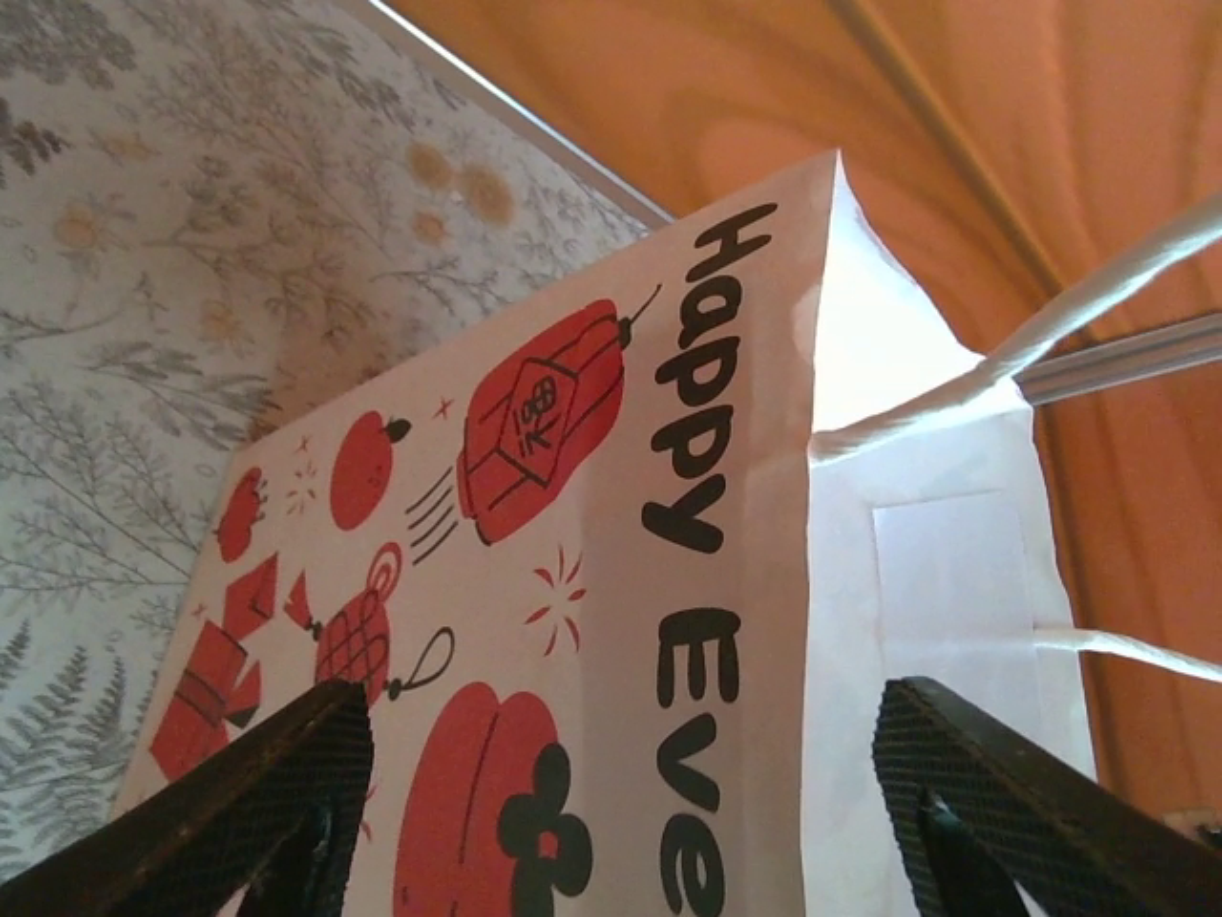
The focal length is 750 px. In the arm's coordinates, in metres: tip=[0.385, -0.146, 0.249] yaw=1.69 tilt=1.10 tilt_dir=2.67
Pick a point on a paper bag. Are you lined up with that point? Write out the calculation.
Paper bag: pixel (556, 574)
Going straight down, the gripper lands at: (102, 733)
Gap right in the image ≈ 0.018 m
Gap up in the image ≈ 0.026 m
Image right, in the arm's axes = (cos(yaw), sin(yaw)) = (cos(1.69), sin(1.69)) = (-0.119, 0.993)
Image up, in the arm's axes = (-sin(yaw), cos(yaw)) = (-0.993, -0.119)
Move = gap right × image right + gap up × image up = 0.018 × (-0.119, 0.993) + 0.026 × (-0.993, -0.119) = (-0.028, 0.015) m
Target = tip + move = (0.385, -0.146) + (-0.028, 0.015) = (0.357, -0.131) m
Length of the move = √((-0.028)² + 0.015²) = 0.032 m
Lined up (within 0.02 m)? 0.032 ≥ 0.02, so no
